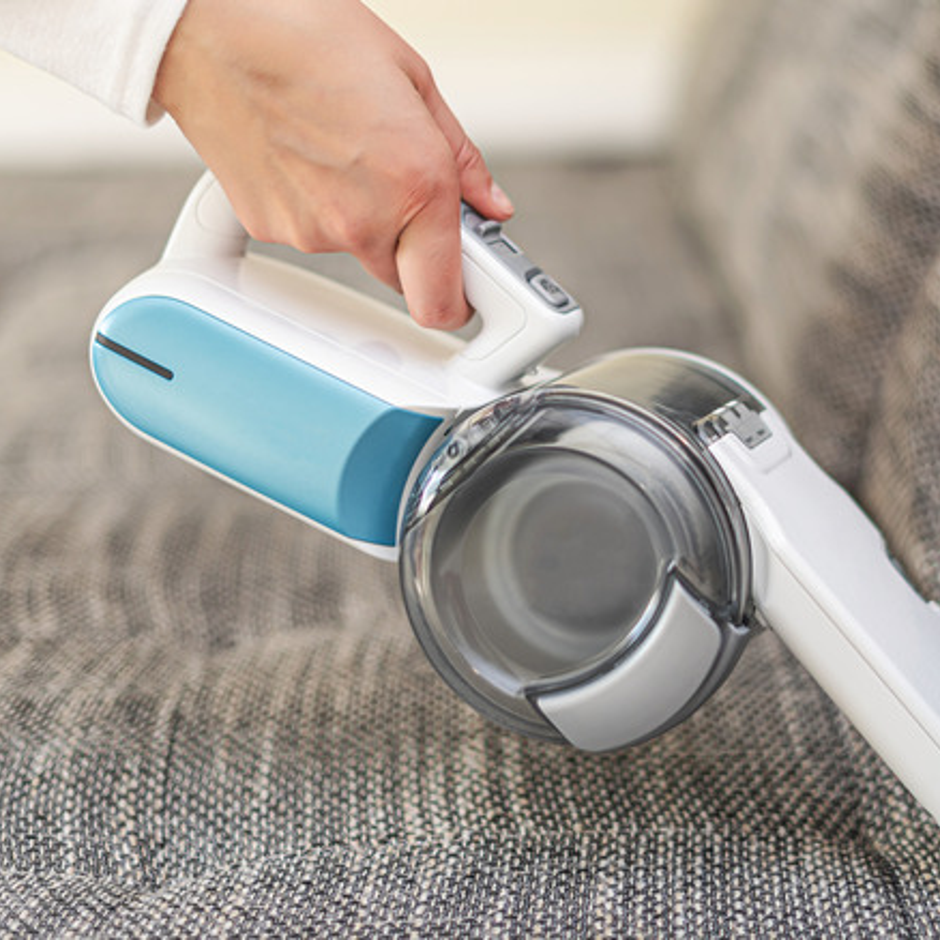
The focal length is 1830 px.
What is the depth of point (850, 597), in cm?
64.9
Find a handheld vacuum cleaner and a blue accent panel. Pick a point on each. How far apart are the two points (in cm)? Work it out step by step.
Handheld vacuum cleaner: at (571, 520), depth ≈ 65.4 cm
Blue accent panel: at (262, 417), depth ≈ 70.0 cm
Offset in the image plane ≈ 12.7 cm
Depth offset = 70.0 - 65.4 = 4.6 cm
Straight-line distance = √(offset in the image plane² + depth offset²) = √(12.7² + 4.6²) = 13.5 cm
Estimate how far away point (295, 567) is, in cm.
94.8
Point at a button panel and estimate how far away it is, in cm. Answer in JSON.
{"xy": [516, 260], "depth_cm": 70.0}
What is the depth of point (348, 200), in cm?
68.0
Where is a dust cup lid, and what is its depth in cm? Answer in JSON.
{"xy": [576, 567], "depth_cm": 65.4}
